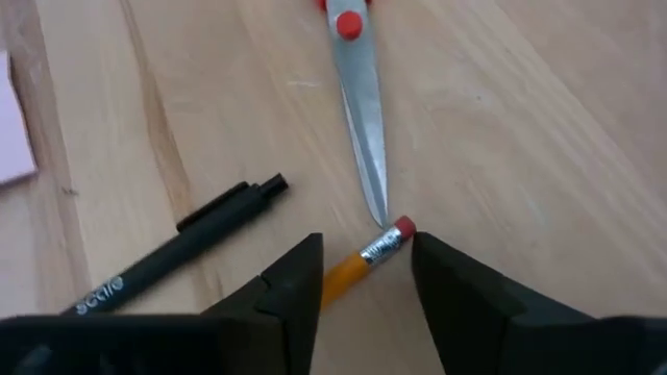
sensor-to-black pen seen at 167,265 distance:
10.5 centimeters
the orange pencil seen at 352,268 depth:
9.9 centimeters
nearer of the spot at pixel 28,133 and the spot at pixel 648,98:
the spot at pixel 648,98
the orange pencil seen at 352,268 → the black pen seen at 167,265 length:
5.8 centimeters
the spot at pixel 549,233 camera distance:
9.4 centimeters
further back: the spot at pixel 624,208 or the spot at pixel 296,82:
the spot at pixel 296,82
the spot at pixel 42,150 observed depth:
12.6 centimeters
